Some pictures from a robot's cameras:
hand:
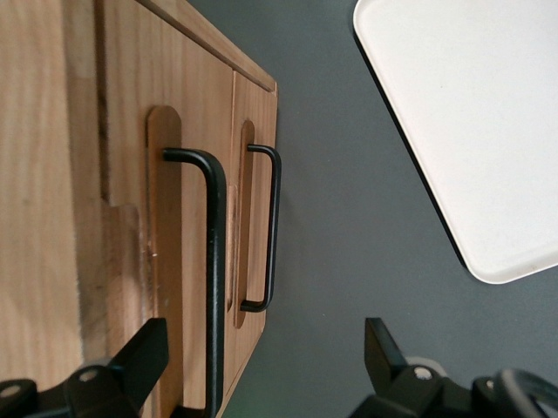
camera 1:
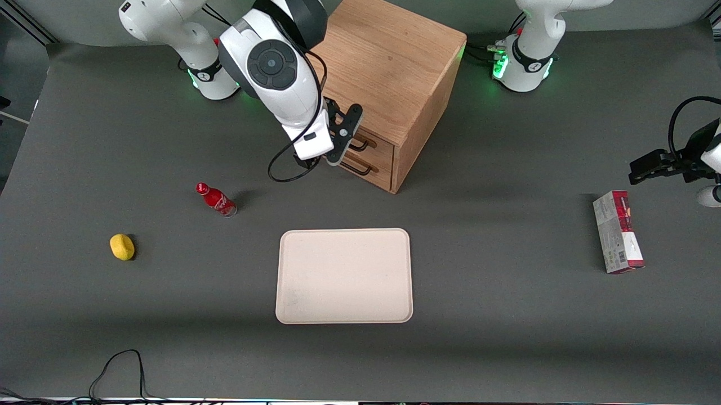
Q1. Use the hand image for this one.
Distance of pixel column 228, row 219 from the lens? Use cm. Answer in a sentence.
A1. The distance from the camera to pixel column 228, row 219 is 29.3 cm.

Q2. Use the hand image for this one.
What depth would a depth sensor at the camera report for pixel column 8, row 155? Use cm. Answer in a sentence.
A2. The camera is separated from pixel column 8, row 155 by 12.4 cm.

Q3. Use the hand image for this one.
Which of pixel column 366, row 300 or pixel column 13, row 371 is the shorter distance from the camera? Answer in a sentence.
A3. Of the two, pixel column 366, row 300 and pixel column 13, row 371, the one nearest the camera is pixel column 13, row 371.

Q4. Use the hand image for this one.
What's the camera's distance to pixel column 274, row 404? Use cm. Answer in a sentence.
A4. The distance between the lens and pixel column 274, row 404 is 52.3 cm.

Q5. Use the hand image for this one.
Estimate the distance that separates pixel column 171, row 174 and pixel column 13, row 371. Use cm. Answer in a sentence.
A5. The Euclidean distance from pixel column 171, row 174 to pixel column 13, row 371 measures 11.1 cm.

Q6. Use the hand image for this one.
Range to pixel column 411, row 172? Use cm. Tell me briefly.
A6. The scene depth at pixel column 411, row 172 is 41.7 cm.

